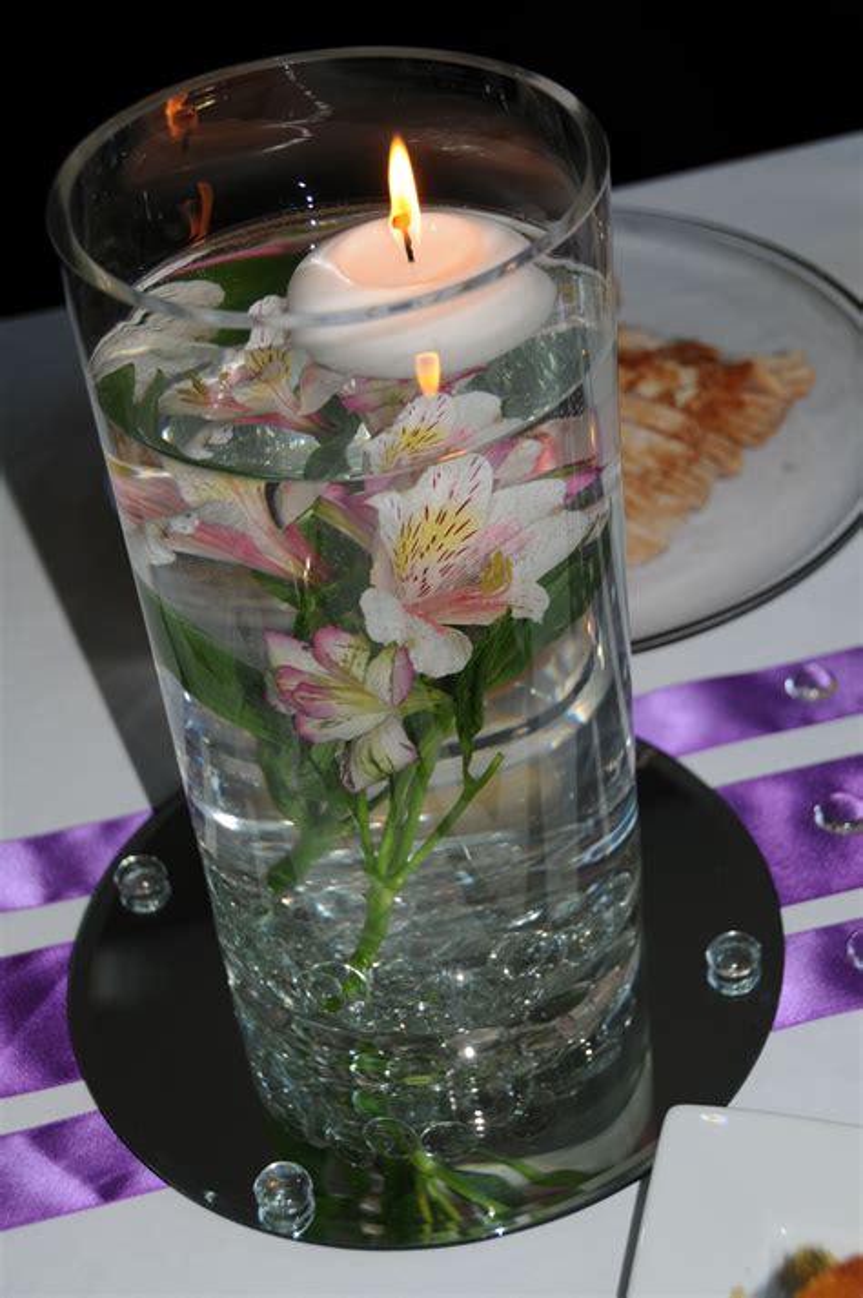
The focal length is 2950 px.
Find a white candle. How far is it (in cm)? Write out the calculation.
Position in the image: (403, 279)
Endpoints: (288, 306), (554, 286)
Size in pixels = sqrt((554 - 288)**2 + (306 - 286)**2) = 267 px
Actual size ~ 5.8 cm
Distance from the camera = focal length * actual size / size in pixels = 2950 * 5.8 / 267 = 64.1 cm
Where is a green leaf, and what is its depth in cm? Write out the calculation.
Position in the image: (525, 638)
Endpoints: (456, 725), (607, 528)
Size in pixels = sqrt((607 - 456)**2 + (725 - 528)**2) = 248 px
Actual size ~ 5.5 cm
Distance from the camera = focal length * actual size / size in pixels = 2950 * 5.5 / 248 = 65.4 cm
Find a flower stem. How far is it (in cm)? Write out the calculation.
Position in the image: (410, 863)
Endpoints: (343, 991), (499, 752)
Size in pixels = sqrt((499 - 343)**2 + (991 - 752)**2) = 285 px
Actual size ~ 6.6 cm
Distance from the camera = focal length * actual size / size in pixels = 2950 * 6.6 / 285 = 68.3 cm
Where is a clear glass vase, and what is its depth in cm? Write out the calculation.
Position in the image: (386, 596)
Endpoints: (304, 59), (487, 1233)
Size in pixels = sqrt((487 - 304)**2 + (1233 - 59)**2) = 1188 px
Actual size ~ 27.1 cm
Distance from the camera = focal length * actual size / size in pixels = 2950 * 27.1 / 1188 = 67.3 cm
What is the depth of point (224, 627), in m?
0.650
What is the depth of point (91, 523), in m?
0.941
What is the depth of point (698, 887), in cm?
77.5
